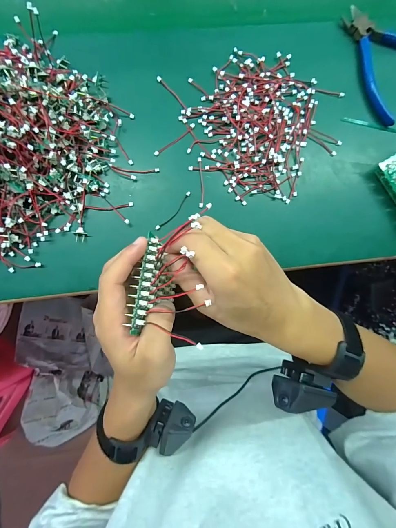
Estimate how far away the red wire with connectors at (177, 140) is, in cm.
30.6
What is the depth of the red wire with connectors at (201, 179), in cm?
30.6
